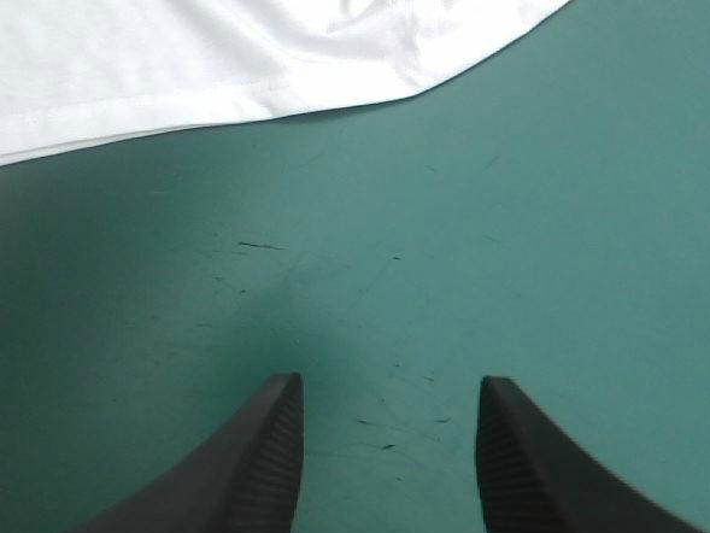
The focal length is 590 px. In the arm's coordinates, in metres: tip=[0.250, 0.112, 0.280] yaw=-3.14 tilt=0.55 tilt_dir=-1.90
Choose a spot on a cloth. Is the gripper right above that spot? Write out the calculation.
Cloth: at (103, 71)
Going straight down, the gripper lands at: (310, 377)
Error right in the image ≈ -0.111 m
Error up in the image ≈ 0.151 m
Image right, in the arm's axes = (cos(yaw), sin(yaw)) = (cos(-3.14), sin(-3.14)) = (-1.000, -0.002)
Image up, in the arm's axes = (-sin(yaw), cos(yaw)) = (0.002, -1.000)
Move = error right × image right + error up × image up = -0.111 × (-1.000, -0.002) + 0.151 × (0.002, -1.000) = (0.111, -0.151) m
Goal = tip + move = (0.250, 0.112) + (0.111, -0.151) = (0.361, -0.039) m
Distance to move = √(0.111² + (-0.151)²) = 0.187 m
Lined up (within 0.02 m)? 0.187 ≥ 0.02, so no
